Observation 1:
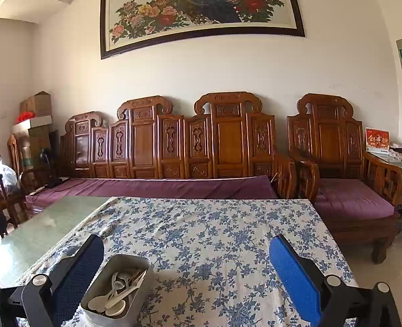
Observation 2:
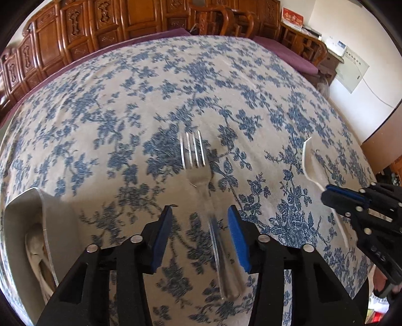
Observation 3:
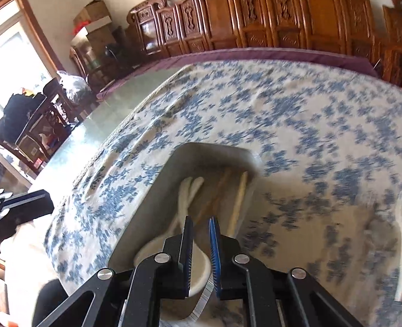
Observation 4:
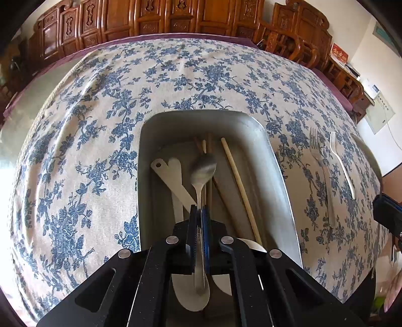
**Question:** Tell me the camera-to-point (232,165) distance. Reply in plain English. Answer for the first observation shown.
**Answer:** 1.5m.

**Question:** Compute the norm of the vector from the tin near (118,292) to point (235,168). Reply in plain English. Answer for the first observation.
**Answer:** Estimated: 1.3m.

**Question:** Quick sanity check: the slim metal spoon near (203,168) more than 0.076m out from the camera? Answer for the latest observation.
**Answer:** Yes.

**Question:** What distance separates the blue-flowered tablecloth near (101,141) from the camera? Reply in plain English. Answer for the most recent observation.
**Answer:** Depth: 0.2m.

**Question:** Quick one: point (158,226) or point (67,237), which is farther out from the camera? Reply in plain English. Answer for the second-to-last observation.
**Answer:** It's point (67,237).

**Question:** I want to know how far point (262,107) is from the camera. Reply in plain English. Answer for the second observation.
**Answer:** It's 0.2m away.

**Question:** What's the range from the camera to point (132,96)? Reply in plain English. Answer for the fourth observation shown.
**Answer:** It's 0.2m away.

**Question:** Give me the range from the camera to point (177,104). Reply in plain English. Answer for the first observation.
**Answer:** 1.6m, roughly.

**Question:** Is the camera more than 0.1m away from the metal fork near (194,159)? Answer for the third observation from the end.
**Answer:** Yes.

